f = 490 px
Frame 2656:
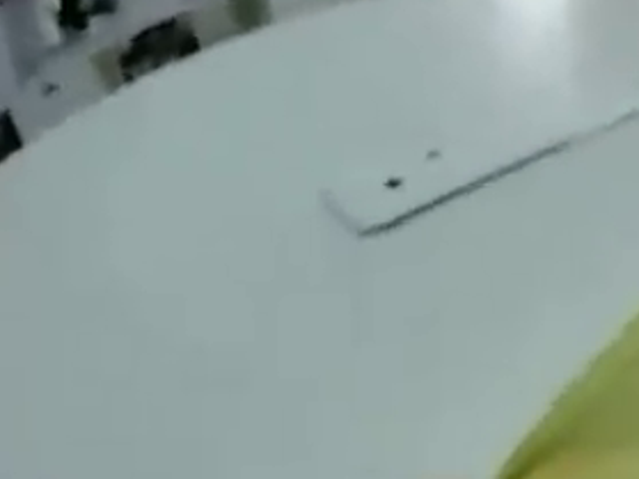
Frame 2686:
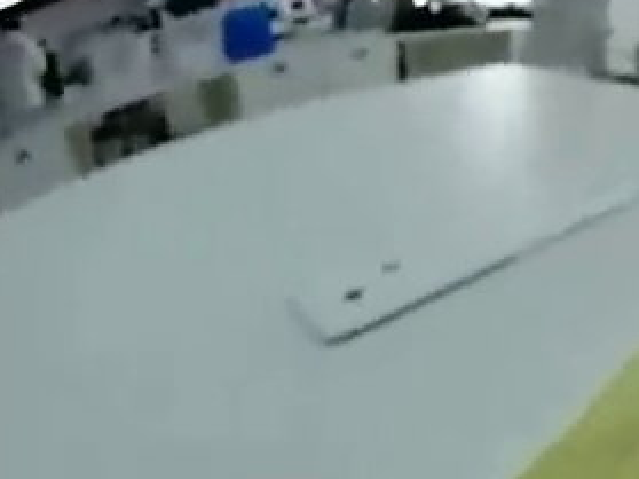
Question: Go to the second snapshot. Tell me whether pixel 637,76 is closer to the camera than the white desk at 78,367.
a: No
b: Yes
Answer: a

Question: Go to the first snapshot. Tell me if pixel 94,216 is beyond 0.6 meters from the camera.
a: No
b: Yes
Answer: a

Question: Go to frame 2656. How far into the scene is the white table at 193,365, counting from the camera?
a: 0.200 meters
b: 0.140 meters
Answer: a

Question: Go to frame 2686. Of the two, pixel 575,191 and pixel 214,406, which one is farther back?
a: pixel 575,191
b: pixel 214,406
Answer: a

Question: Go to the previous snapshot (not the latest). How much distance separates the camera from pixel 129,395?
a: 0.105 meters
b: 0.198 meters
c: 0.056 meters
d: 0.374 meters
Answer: b

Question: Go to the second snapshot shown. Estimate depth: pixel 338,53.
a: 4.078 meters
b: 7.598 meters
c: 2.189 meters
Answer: c

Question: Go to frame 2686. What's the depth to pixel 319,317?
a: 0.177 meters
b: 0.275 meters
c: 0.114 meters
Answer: b

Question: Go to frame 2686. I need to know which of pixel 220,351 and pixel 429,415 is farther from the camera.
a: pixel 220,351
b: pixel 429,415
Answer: a

